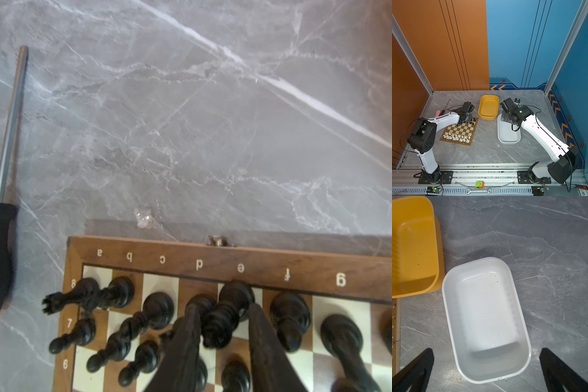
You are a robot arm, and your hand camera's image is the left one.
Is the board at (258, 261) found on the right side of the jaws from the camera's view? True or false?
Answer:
True
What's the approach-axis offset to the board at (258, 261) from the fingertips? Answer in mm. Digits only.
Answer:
32
